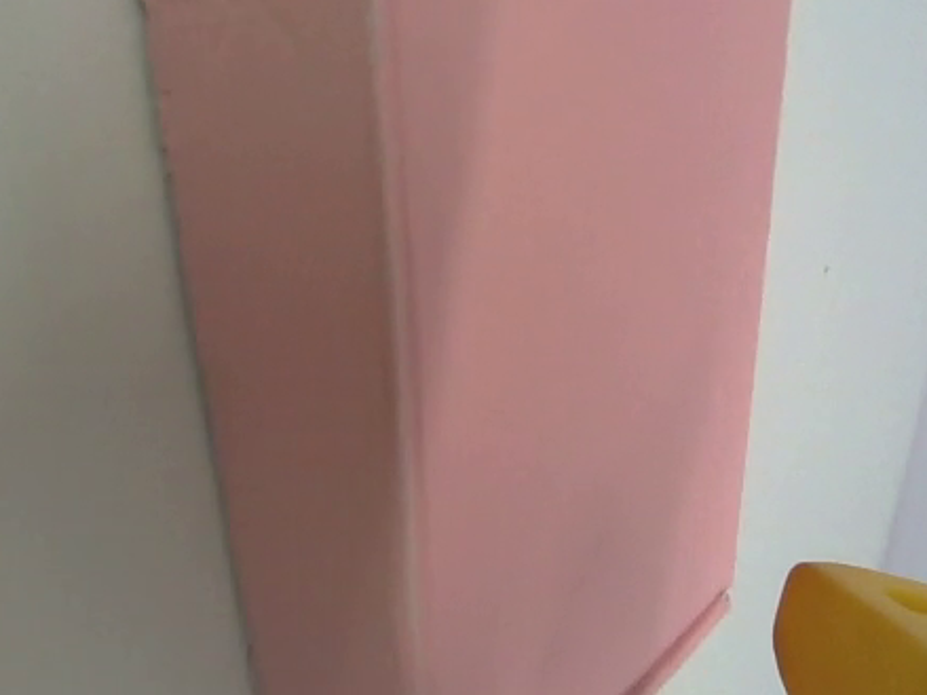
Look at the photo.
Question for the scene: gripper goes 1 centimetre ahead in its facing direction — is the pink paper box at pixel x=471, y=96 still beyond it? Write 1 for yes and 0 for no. 1
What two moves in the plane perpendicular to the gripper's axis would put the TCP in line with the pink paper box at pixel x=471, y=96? 1.0 cm right, 5.3 cm up
